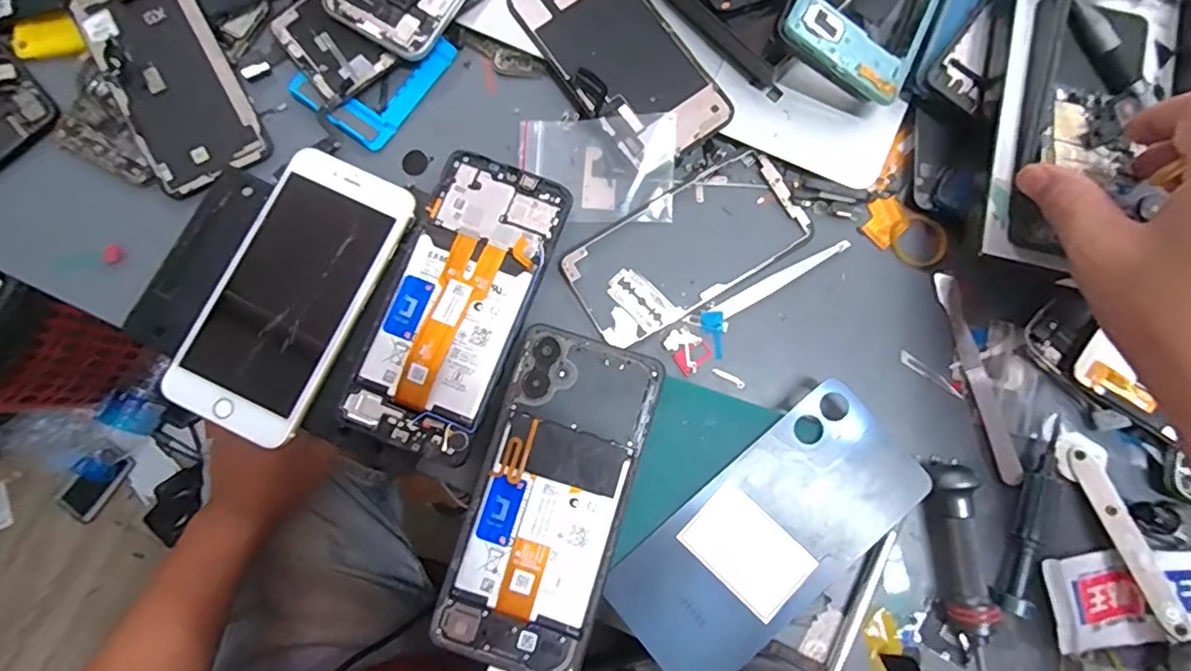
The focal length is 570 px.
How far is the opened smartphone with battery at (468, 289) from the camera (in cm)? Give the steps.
Opposite edges: (507, 166), (388, 446)
Actual size across the line of sight ≈ 16.4 cm
Size in the image = √((507 − 388)² + (446 − 166)²) = 304 px
Distance = focal length × actual size ÷ size in the image = 570 × 16.4 ÷ 304 = 30.8 cm
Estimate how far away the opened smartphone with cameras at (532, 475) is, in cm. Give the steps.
Opposite edges: (595, 340), (502, 670)
Actual size across the line of sight ≈ 17.2 cm
Size in the image = √((595 − 502)² + (670 − 340)²) = 343 px
Distance = focal length × actual size ÷ size in the image = 570 × 17.2 ÷ 343 = 28.6 cm
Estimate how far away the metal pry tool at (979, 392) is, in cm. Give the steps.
Opposite edges: (940, 272), (1016, 486)
Actual size across the line of sight ≈ 12.6 cm
Size in the image = √((1016 − 940)² + (486 − 272)²) = 227 px
Distance = focal length × actual size ÷ size in the image = 570 × 12.6 ÷ 227 = 31.6 cm
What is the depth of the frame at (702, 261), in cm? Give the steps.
Opposite edges: (583, 312), (789, 188)
Actual size across the line of sight ≈ 14.0 cm
Size in the image = √((789 − 583)² + (312 − 188)²) = 240 px
Distance = focal length × actual size ÷ size in the image = 570 × 14.0 ÷ 240 = 33.2 cm
